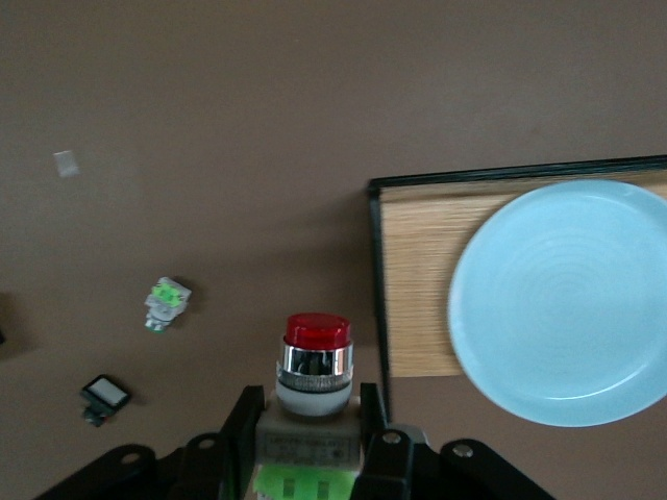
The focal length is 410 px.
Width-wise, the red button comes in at twenty-eight millimetres.
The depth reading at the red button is one hundred forty-four millimetres.
